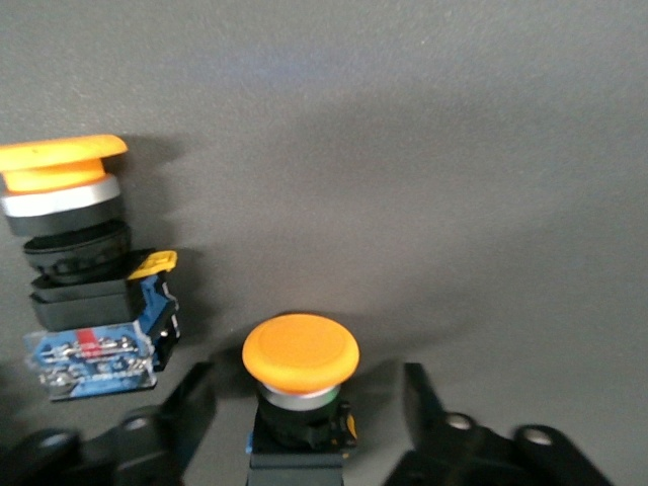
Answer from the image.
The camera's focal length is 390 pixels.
Question: Locate a yellow button and estimate the distance from the camera (cm). If something is missing from the image, reply "NOT_FOUND".
Answer: (301, 380), 12.0 cm

Question: What's the range from the camera to point (532, 60)?
Answer: Roughly 12.9 cm

Question: Tell me how far into the scene point (93, 346) sits, measured from the camera.
Answer: Roughly 11.6 cm

